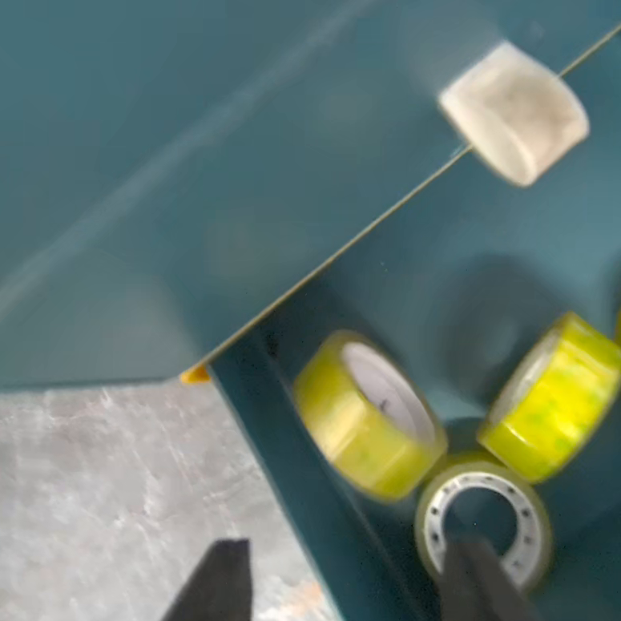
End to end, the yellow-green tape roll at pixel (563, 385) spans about 46 mm.
